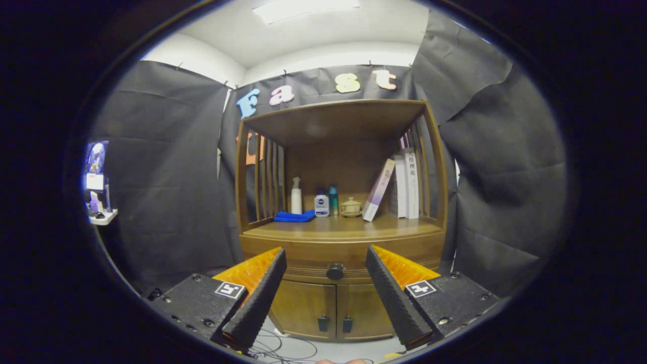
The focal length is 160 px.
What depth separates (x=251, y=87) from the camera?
124.5cm

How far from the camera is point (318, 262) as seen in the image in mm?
350

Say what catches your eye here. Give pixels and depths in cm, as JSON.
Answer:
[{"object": "blue cloth", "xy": [294, 216], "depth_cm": 56.8}, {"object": "wooden cabinet", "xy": [340, 222], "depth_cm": 53.0}, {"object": "drawer", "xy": [303, 251], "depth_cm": 35.7}]

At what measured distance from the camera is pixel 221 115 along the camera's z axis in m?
1.12

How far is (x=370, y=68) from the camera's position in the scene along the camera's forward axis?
3.636 ft

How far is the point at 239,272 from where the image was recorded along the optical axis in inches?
3.34

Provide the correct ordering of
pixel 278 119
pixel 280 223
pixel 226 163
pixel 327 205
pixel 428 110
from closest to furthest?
1. pixel 428 110
2. pixel 278 119
3. pixel 280 223
4. pixel 327 205
5. pixel 226 163

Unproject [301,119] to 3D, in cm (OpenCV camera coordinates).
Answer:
(-8.4, -23.5, 47.4)

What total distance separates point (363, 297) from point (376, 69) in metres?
1.80

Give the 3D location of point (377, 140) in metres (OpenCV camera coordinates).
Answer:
(0.223, -0.229, 0.691)

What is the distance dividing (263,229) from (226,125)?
3.977 feet

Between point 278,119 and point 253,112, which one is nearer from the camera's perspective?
point 278,119

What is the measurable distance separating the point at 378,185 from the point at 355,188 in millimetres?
186

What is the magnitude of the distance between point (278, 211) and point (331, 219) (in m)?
0.22

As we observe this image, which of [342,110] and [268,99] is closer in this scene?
[342,110]

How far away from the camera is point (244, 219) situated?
0.42 metres

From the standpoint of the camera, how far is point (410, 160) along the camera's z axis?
493 mm

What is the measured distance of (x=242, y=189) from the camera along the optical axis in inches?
16.91
